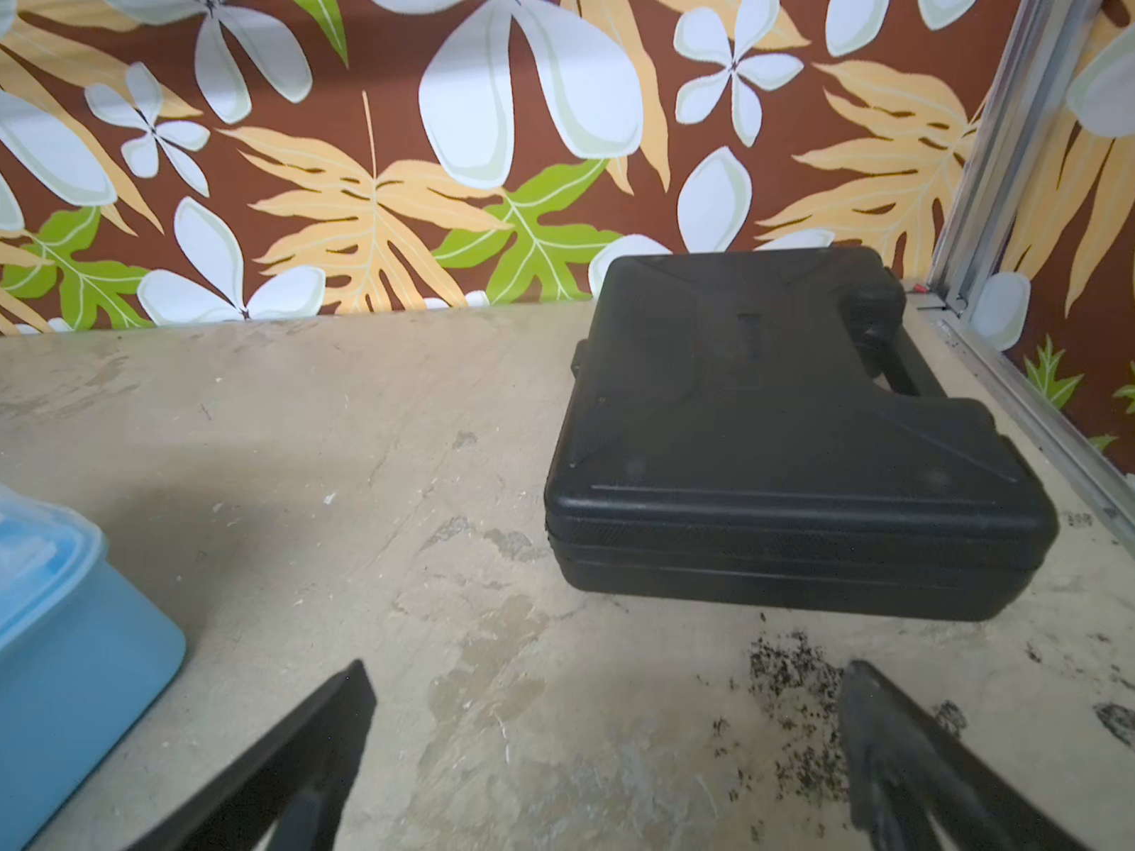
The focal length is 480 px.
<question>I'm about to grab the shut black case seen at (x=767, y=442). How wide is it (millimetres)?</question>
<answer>184 mm wide.</answer>
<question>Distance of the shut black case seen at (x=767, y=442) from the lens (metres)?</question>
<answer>0.198 m from the camera.</answer>
